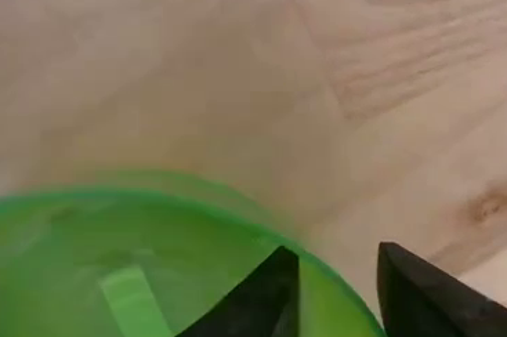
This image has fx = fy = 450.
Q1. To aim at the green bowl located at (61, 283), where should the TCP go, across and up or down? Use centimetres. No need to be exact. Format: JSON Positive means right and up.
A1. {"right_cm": -7, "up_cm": -1}

